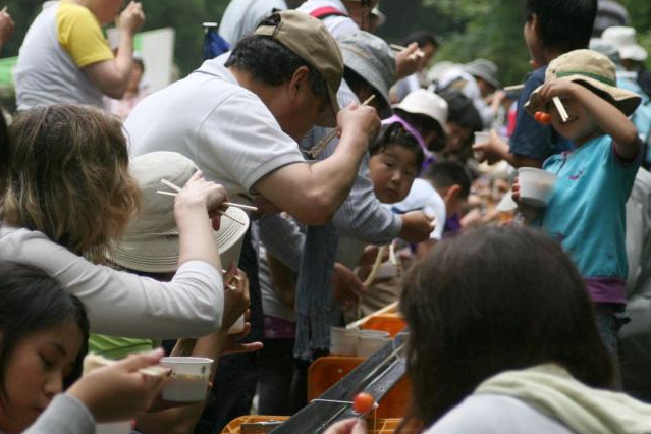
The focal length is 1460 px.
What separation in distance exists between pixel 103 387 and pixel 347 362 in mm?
3405

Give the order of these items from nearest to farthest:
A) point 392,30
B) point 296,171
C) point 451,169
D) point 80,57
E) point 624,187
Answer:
point 296,171 → point 624,187 → point 80,57 → point 451,169 → point 392,30

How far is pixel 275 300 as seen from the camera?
6.24m

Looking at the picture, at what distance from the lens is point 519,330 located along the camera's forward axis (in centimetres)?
242

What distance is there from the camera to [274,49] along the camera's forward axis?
490cm

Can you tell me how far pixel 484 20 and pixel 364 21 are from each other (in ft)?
126

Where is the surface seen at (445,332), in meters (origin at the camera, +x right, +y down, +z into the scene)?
(0.20, 0.19, 2.44)

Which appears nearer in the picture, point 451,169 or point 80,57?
point 80,57

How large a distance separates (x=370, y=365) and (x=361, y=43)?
56.7 inches

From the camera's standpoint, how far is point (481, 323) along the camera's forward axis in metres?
2.42

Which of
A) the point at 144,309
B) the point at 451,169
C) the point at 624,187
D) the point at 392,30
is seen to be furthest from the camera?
the point at 392,30

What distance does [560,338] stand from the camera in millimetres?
2437

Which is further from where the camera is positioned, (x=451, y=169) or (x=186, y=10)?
(x=186, y=10)

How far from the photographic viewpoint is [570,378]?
2.37 meters

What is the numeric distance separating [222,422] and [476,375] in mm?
3277

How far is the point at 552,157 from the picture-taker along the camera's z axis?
5.87 meters

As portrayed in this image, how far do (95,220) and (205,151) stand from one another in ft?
3.16

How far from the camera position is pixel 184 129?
466 centimetres

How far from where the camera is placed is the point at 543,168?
5.95 m

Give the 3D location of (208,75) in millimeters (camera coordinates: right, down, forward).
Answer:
(-390, -469, 4854)

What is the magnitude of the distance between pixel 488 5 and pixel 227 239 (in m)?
40.9

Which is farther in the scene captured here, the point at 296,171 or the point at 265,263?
the point at 265,263

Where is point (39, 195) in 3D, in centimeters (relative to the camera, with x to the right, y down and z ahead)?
(-74, -6, 374)
